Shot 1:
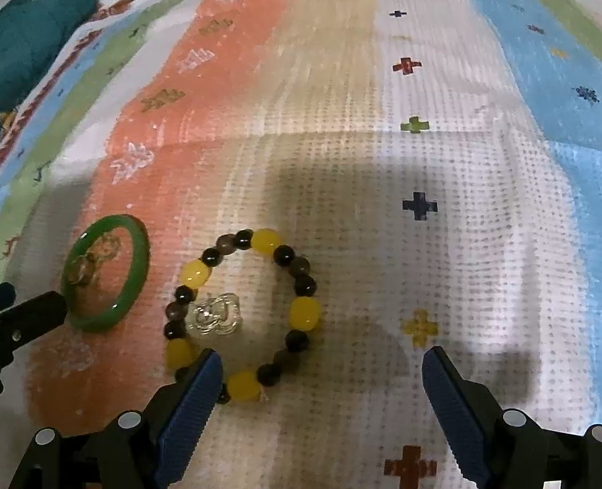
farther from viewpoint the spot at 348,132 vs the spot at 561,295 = spot at 348,132
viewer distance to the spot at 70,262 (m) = 0.18
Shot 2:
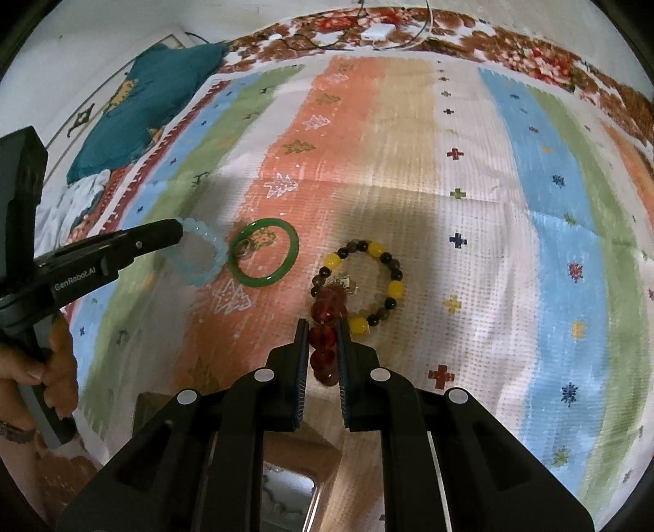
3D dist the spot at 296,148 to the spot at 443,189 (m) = 0.19
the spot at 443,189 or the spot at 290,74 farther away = spot at 290,74
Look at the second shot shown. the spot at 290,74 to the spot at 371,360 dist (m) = 0.58
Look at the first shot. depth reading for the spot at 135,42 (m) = 0.34
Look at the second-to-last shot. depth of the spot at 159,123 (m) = 0.22
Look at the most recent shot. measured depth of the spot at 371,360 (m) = 0.09
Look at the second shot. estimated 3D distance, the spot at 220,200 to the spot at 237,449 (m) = 0.29
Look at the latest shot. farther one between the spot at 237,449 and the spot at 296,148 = spot at 296,148
